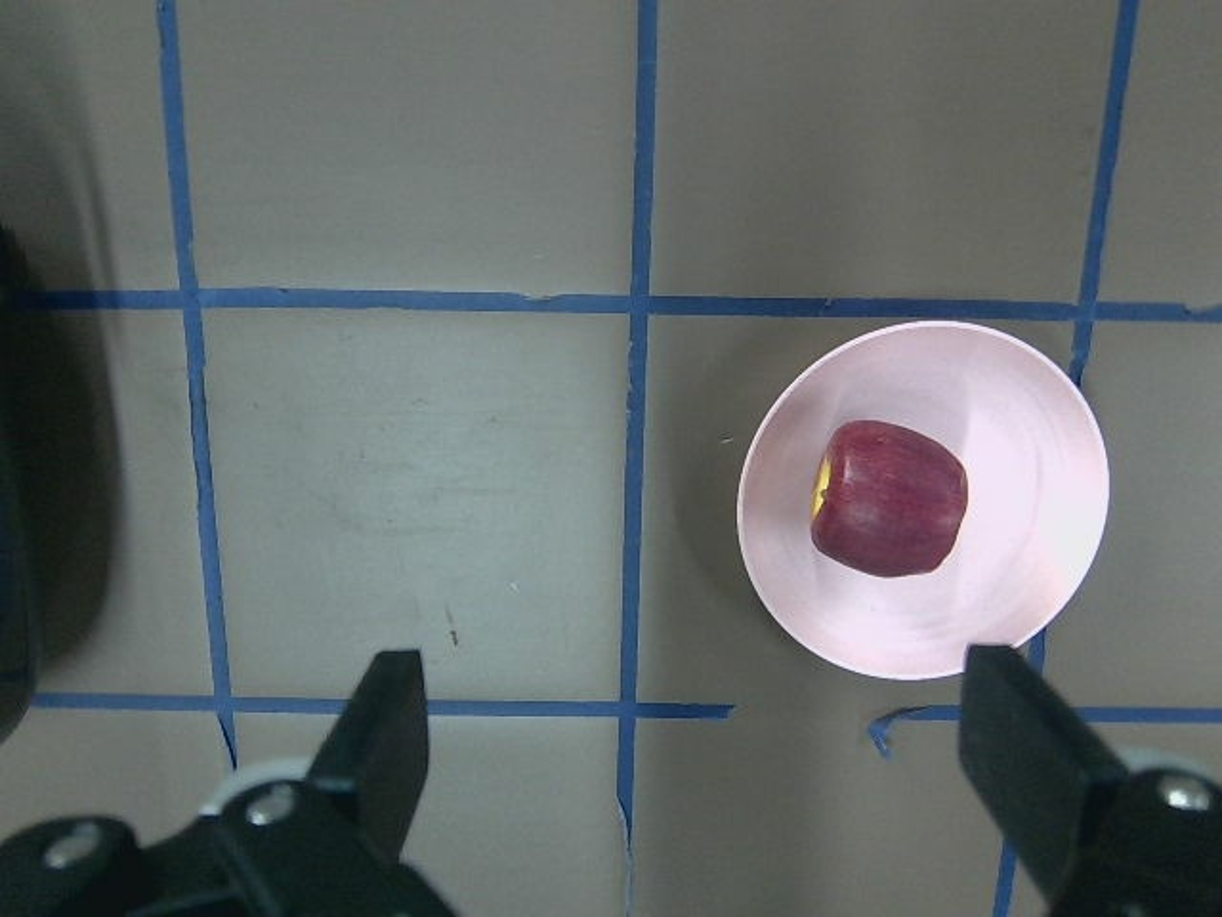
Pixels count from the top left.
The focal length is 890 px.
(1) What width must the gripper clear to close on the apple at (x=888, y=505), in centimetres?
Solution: To fit around the apple at (x=888, y=505), the fingers should spread 7.4 centimetres.
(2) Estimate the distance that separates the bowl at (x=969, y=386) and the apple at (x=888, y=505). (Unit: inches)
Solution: Measured in 3D, the distance from the bowl at (x=969, y=386) to the apple at (x=888, y=505) is 4.1 inches.
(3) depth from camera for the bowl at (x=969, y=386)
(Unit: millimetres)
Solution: The bowl at (x=969, y=386) has a depth from the camera of 481 millimetres.
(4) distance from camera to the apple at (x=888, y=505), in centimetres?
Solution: The apple at (x=888, y=505) has a depth from the camera of 42.3 centimetres.
